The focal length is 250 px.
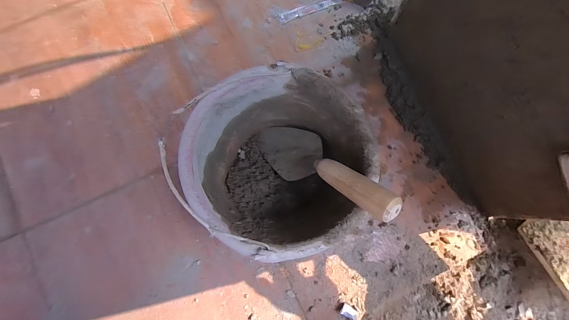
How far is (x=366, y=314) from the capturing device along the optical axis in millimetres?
441

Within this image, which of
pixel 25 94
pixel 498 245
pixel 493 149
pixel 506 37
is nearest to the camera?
pixel 506 37

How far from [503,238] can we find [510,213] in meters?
0.14

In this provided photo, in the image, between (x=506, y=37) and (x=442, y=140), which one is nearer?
(x=506, y=37)

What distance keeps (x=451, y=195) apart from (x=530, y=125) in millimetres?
188

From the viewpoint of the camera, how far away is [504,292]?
50.4cm

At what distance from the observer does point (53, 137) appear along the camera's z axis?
0.47 meters

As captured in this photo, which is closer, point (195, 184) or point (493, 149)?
point (195, 184)

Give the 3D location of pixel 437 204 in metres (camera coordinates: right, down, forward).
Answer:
(0.290, 0.084, 0.468)

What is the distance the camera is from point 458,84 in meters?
0.39

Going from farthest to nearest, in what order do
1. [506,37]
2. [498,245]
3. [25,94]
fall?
[498,245]
[25,94]
[506,37]

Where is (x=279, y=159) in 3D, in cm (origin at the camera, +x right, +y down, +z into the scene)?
(-0.8, -0.1, 42.3)

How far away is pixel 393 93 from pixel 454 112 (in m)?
0.11

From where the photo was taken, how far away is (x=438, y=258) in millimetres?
454

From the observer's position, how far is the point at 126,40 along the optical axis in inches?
19.28

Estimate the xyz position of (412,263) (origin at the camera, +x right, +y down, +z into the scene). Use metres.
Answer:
(0.234, 0.190, 0.454)

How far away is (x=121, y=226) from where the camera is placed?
0.44 meters

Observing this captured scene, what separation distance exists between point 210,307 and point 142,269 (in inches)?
5.57

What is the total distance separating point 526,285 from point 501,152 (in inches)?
14.04

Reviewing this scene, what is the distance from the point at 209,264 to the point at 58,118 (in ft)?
1.28

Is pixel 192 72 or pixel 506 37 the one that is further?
pixel 192 72

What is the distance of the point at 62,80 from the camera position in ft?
1.52

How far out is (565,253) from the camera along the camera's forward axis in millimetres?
393
